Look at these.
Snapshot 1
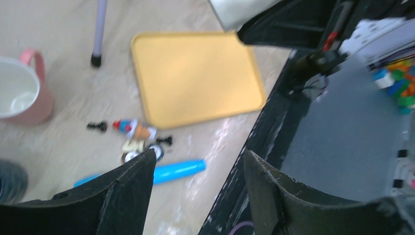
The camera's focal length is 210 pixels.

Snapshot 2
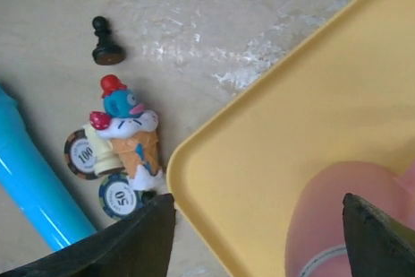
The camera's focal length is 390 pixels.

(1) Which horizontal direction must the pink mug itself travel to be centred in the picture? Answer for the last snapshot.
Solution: Left
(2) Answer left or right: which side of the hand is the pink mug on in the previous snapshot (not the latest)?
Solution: Left
